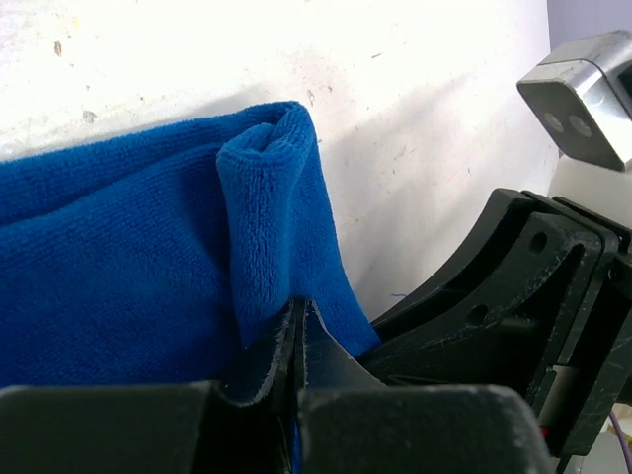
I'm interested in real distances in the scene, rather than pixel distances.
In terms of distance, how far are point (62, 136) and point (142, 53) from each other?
0.04m

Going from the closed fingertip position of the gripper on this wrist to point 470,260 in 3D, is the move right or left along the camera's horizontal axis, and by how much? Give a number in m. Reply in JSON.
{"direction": "right", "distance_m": 0.071}

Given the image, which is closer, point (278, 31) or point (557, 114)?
point (557, 114)

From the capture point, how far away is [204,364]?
0.13 metres

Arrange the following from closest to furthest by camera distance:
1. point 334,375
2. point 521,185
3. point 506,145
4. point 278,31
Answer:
point 334,375 < point 278,31 < point 506,145 < point 521,185

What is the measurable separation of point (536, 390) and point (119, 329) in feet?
0.46

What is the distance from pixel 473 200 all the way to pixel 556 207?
0.19 meters

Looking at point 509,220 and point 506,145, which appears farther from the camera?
point 506,145

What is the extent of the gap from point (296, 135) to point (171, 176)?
41mm

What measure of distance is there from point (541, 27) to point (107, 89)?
521mm

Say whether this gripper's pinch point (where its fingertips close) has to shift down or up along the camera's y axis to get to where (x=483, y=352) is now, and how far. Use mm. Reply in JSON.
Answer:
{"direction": "down", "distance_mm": 19}

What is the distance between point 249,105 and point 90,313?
0.10 meters

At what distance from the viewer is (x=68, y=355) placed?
101 mm

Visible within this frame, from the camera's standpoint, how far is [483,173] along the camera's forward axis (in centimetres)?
34.1

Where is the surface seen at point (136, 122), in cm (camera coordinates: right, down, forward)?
(-6.0, -3.8, 12.3)

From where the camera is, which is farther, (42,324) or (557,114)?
(557,114)

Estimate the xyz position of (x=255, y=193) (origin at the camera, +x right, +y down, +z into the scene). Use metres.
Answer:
(-0.019, -0.014, 0.112)

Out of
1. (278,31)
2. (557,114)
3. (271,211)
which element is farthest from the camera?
(278,31)

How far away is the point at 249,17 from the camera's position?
0.15 metres

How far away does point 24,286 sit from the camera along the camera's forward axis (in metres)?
0.09

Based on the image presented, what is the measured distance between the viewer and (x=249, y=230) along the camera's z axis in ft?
0.38

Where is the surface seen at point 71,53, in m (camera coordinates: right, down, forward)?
(-0.072, -0.053, 0.109)

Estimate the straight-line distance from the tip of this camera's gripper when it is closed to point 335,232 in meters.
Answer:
0.03

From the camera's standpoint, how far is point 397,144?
0.24 m

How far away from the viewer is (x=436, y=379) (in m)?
0.15

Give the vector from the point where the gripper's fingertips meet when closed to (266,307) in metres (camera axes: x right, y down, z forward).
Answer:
(-0.010, -0.002, -0.022)

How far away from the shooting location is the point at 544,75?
0.14 meters
